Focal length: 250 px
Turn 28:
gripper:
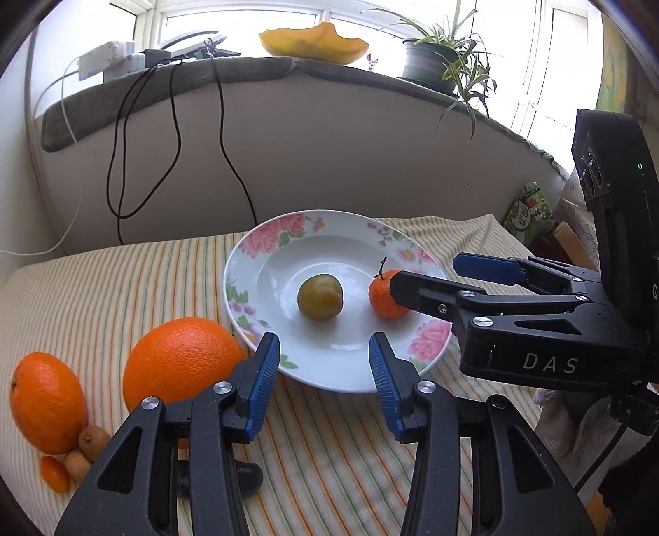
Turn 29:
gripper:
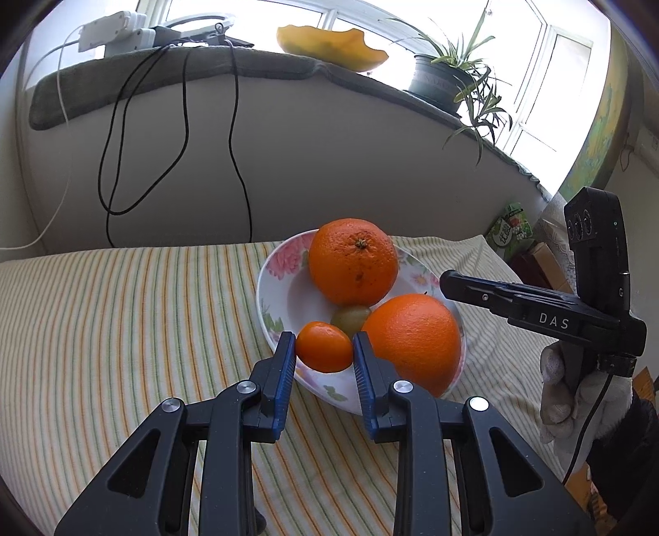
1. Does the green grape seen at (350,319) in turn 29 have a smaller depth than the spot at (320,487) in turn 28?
no
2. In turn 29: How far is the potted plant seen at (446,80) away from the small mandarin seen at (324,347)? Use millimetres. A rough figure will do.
~545 millimeters
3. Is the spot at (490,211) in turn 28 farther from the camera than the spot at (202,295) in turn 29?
yes
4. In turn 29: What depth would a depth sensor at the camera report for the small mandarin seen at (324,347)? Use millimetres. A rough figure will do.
~108 millimeters
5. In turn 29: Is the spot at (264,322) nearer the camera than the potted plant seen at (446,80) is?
yes
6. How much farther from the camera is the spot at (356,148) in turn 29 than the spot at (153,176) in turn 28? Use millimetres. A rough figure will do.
78 millimeters
